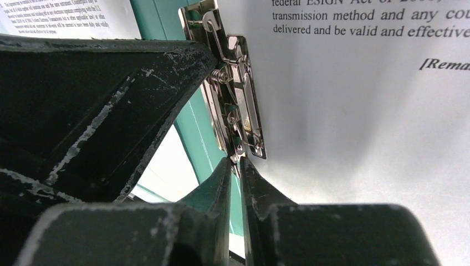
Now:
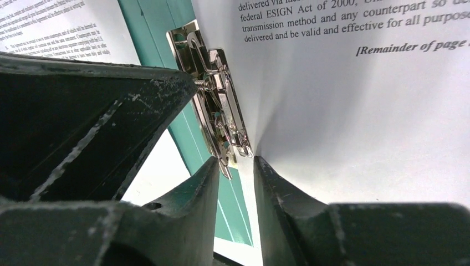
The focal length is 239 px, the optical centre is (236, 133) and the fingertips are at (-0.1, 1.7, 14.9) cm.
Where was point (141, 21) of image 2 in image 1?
out of view
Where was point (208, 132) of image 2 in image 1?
[219, 126]
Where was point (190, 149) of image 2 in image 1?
[196, 145]
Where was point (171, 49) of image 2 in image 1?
[182, 27]
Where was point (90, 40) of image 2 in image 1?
[86, 8]
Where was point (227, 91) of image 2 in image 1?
[245, 86]
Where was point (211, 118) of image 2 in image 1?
[224, 112]
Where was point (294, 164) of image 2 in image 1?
[310, 176]
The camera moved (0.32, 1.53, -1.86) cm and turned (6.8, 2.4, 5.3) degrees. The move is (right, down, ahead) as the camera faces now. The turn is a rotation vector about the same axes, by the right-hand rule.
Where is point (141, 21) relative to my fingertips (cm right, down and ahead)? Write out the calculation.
Match in image 1: out of view, so can't triangulate
Estimated depth: about 13.8 cm
Right of the camera = (x - centre x) * depth / focal length = (141 - 236) * 13.8 / 239 = -5.5 cm
Down from the camera = (y - centre y) * depth / focal length = (21 - 133) * 13.8 / 239 = -6.5 cm
Offset = (right, down, depth) - fingertips = (-5.5, -6.5, 13.8) - (-0.1, 1.7, 14.9) = (-5.4, -8.2, -1.1) cm
Is that point where the fingertips would close? no
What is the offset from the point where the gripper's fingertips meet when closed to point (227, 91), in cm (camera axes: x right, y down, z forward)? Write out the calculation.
Match in image 1: (245, 86)
Lens distortion: small
With the camera's turn undone = (245, 86) rotated by (-6.8, -2.4, -5.3) degrees = (232, 115)
Shift in y = 115 - 91 = 24 px
Pixels from centre = 115 - 133 = -18 px
Depth = (focal length * move down - pixels from centre * move ahead) / shift = (239 * 1.53 - (-18) * (-1.86)) / 24 = (365.67 - 33.48) / 24 = 332.19 / 24 = 13.8 cm
Right of the camera = (x - centre x) * depth / focal length = (227 - 236) * 13.8 / 239 = -0.5 cm
Down from the camera = (y - centre y) * depth / focal length = (91 - 133) * 13.8 / 239 = -2.4 cm
Offset = (right, down, depth) - fingertips = (-0.5, -2.4, 13.8) - (-0.1, 1.7, 14.9) = (-0.4, -4.1, -1.1) cm
Is that point where the fingertips would close? no
